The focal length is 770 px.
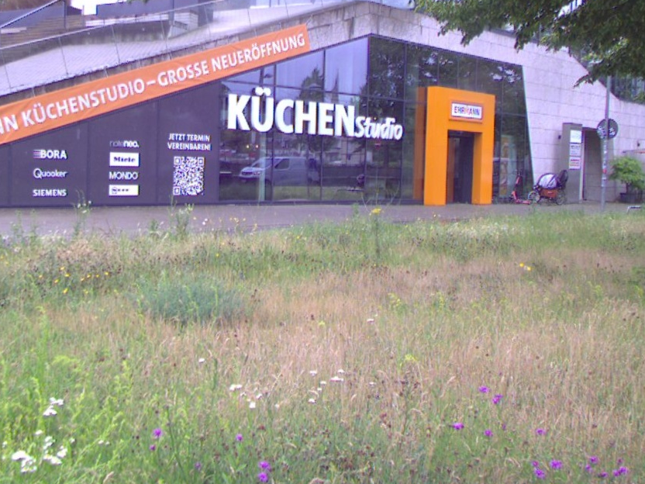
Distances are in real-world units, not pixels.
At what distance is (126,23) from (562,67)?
20519 mm

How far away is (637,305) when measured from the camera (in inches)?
293

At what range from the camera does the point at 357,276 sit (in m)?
8.51

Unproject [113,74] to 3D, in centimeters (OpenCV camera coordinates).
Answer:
(-512, -396, 1823)

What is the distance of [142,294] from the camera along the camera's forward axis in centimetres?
647

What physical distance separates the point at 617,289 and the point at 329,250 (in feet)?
11.1

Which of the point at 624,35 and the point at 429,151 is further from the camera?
the point at 429,151

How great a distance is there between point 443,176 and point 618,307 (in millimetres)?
20733

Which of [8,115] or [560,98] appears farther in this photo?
[560,98]

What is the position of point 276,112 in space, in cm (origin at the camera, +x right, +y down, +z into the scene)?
(-134, -358, 2199)

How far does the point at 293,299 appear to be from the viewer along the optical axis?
22.5 ft

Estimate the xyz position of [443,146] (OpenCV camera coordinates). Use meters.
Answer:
(4.17, -3.23, 27.61)

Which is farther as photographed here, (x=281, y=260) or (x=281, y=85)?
(x=281, y=85)

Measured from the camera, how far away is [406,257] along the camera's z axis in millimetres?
10464

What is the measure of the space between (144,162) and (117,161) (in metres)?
0.80

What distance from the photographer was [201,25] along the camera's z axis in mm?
23026

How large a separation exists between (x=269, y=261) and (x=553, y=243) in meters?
5.48

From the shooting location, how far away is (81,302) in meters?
6.08

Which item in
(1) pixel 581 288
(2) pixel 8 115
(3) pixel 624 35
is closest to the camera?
(1) pixel 581 288

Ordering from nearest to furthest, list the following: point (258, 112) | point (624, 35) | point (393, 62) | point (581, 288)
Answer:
point (581, 288)
point (624, 35)
point (258, 112)
point (393, 62)

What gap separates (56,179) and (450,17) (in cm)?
1055

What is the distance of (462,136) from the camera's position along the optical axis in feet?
99.0

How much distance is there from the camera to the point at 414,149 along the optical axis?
27360mm
